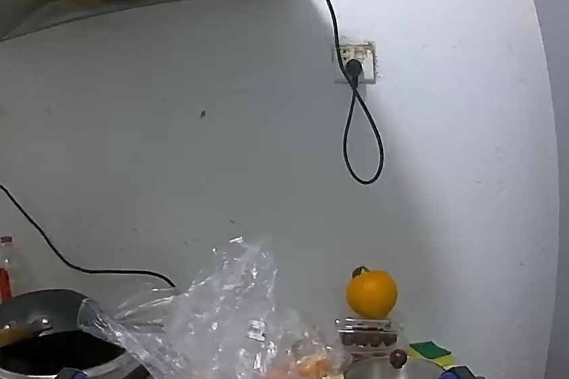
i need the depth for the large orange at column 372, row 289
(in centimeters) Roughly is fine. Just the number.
73
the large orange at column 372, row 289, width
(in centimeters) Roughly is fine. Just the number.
9
